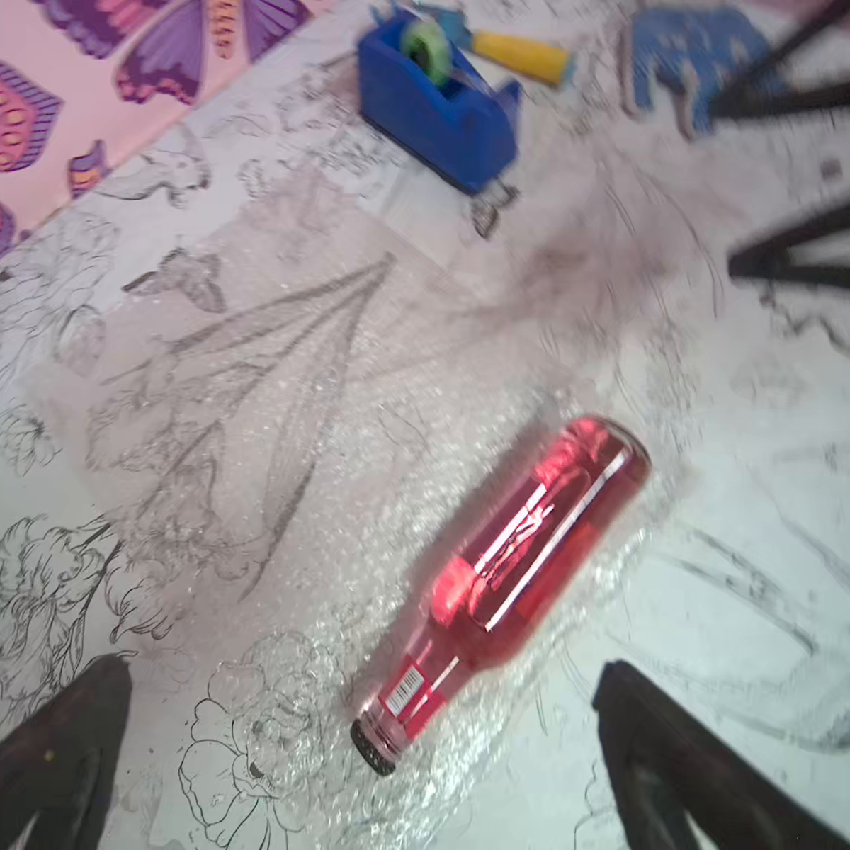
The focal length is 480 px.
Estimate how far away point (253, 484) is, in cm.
32.9
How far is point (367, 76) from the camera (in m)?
0.429
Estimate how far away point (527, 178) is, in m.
0.417
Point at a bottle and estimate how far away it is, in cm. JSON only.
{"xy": [499, 586], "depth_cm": 24.9}
